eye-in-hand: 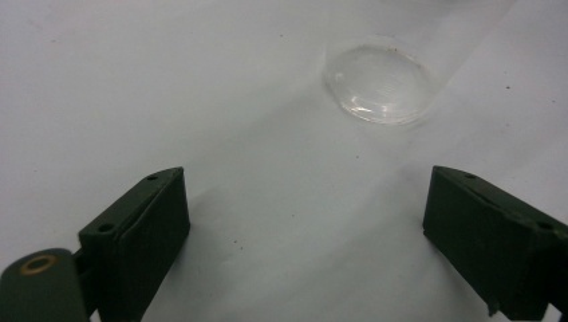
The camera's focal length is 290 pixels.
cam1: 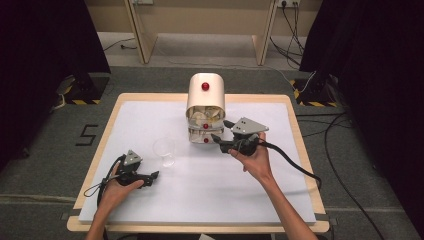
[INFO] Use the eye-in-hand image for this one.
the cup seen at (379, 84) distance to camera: 13.4 centimetres
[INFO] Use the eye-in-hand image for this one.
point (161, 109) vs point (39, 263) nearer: point (39, 263)
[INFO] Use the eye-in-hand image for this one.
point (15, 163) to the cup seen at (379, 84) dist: 15.6 centimetres
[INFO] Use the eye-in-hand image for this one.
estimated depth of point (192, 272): 9.5 centimetres
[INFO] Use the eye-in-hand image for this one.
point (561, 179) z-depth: 11.1 centimetres
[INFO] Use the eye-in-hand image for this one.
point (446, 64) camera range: 14.0 centimetres
